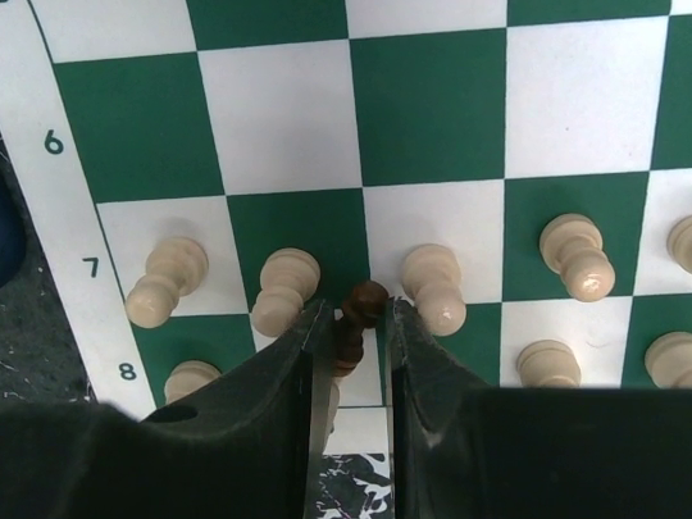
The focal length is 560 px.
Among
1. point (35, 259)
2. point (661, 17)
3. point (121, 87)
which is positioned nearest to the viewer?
point (661, 17)

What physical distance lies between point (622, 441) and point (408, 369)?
0.064 m

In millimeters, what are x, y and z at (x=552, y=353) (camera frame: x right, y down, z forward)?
(60, 27, 158)

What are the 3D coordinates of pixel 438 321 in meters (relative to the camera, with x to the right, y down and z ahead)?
(0.023, 0.015, 0.135)

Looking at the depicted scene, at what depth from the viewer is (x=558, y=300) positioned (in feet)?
0.509

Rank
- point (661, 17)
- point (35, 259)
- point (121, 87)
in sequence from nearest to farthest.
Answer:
point (661, 17), point (121, 87), point (35, 259)

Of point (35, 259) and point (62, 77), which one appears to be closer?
point (62, 77)

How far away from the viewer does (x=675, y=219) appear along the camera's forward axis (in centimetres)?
14.1

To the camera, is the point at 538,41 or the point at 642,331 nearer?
the point at 538,41

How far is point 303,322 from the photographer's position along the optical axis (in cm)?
12.6

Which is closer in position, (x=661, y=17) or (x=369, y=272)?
(x=661, y=17)

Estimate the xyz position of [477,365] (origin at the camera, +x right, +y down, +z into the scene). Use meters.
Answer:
(0.040, 0.032, 0.168)

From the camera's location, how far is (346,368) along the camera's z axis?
0.161 meters

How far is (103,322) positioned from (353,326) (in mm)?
78

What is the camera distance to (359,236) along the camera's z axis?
0.500ft

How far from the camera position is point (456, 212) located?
14.6 cm

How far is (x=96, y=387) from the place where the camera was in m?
0.187

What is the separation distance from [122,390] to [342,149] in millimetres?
110

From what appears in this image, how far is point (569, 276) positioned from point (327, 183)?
0.213ft

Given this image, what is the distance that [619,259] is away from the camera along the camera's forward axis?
147mm

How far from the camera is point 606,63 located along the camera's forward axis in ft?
0.411

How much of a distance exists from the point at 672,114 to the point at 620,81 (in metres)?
0.016

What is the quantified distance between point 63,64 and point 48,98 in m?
0.010
